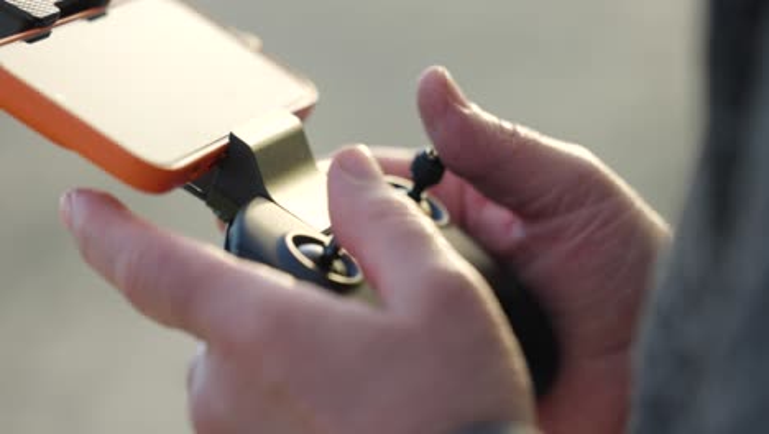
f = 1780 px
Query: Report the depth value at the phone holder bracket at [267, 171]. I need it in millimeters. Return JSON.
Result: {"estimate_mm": 597}
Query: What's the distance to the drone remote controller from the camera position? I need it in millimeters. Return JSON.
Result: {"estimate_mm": 580}
